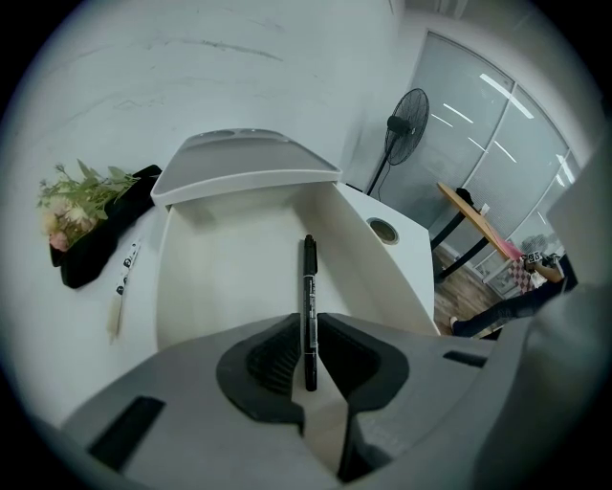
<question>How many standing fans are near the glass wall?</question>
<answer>There is one standing fan.</answer>
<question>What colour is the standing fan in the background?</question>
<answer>Black</answer>
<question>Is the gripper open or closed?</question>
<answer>Closed, around a pen</answer>
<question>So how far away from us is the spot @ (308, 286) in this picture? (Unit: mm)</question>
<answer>130 millimeters</answer>
